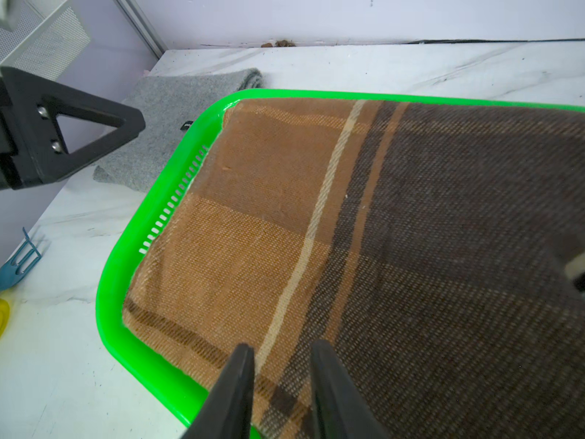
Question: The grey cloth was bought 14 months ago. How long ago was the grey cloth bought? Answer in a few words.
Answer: 14 months ago

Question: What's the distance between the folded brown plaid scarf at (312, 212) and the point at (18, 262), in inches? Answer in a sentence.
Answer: From the folded brown plaid scarf at (312, 212) to the point at (18, 262) it is 22.4 in.

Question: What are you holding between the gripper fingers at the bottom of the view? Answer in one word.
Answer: Nothing

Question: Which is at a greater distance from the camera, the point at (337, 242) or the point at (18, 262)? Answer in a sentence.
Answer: For the point at (337, 242) versus the point at (18, 262), the deeper object is the point at (18, 262).

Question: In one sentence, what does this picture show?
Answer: It shows a striped brown cloth in a green basket on a white marble-patterned surface, with a grey cloth nearby and black gripper parts in view.

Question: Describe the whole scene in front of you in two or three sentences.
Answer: A brown and dark striped cloth lies in a bright green plastic basket on a white, marble-patterned surface. A grey cloth sits behind the basket, and a small blue object and part of something yellow are at the left edge. Black gripper fingers reach in from the bottom, and another black gripper-like part shows at the upper left.

